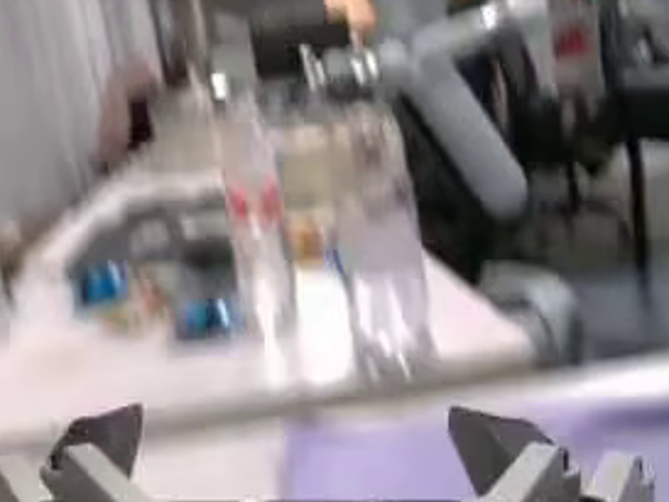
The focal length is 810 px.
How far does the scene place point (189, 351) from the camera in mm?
567

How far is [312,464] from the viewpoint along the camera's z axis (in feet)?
1.459

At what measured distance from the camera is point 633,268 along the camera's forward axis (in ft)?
8.346

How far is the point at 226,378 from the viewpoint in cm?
52.2

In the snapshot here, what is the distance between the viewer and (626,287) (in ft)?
7.933

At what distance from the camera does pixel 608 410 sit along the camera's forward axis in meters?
0.465

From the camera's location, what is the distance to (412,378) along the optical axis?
0.516m

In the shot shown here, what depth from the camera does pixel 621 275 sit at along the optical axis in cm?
249.6

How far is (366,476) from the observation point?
1.404 ft
